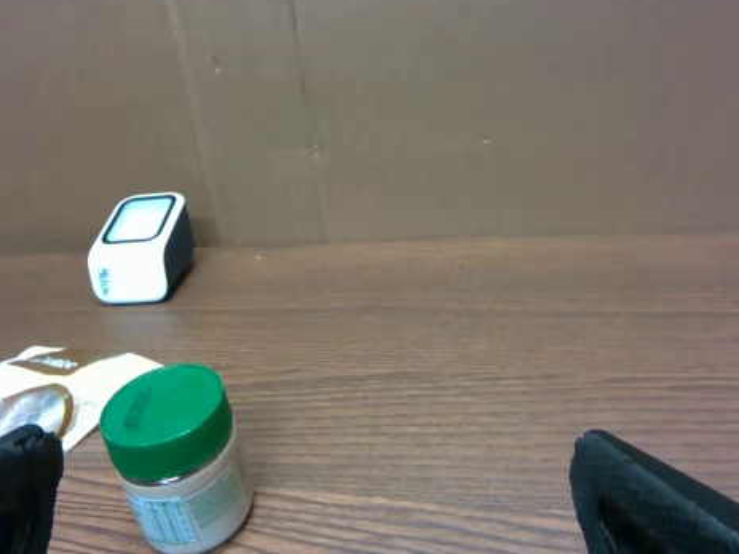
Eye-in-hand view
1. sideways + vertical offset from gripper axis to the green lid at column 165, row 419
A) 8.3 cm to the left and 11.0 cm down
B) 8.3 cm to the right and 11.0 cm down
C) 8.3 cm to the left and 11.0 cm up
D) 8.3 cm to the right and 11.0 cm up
A) 8.3 cm to the left and 11.0 cm down
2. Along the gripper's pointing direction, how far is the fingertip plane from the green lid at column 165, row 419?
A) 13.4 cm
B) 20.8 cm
A) 13.4 cm
